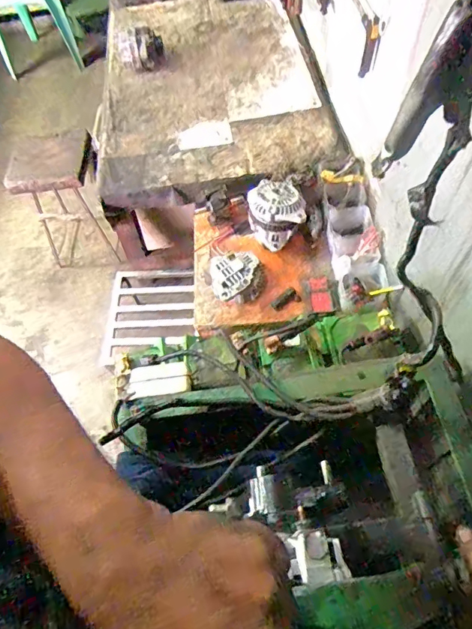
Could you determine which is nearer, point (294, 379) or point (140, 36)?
point (294, 379)

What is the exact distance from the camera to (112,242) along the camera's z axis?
5.954 ft

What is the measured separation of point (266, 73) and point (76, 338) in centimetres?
117.7

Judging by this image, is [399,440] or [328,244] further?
[328,244]

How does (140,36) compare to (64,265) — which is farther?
(64,265)

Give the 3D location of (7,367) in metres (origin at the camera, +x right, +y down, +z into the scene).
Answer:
(-0.166, 0.037, 0.335)

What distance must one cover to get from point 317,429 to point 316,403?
0.128 ft

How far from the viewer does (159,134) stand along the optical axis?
147.5cm

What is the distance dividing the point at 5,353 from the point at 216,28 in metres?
1.720

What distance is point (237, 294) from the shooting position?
110.9 centimetres

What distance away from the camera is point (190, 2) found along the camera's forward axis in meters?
1.701

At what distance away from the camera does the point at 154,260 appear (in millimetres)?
1774

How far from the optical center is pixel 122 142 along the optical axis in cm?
140.2

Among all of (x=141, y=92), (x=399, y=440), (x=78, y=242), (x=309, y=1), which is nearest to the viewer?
(x=399, y=440)

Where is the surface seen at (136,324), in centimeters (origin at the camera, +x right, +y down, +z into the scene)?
(-31.7, 2.9, 145.5)

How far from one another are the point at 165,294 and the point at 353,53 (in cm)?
98.7

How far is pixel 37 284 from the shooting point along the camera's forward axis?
183.1cm

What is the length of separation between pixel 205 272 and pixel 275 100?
2.128ft

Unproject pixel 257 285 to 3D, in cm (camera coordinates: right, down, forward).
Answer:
(5.7, -7.8, 118.6)

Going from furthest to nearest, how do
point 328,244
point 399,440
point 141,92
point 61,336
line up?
1. point 61,336
2. point 141,92
3. point 328,244
4. point 399,440

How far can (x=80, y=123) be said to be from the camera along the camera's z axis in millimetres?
2235

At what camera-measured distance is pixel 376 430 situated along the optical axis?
696mm

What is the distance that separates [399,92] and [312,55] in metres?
0.641
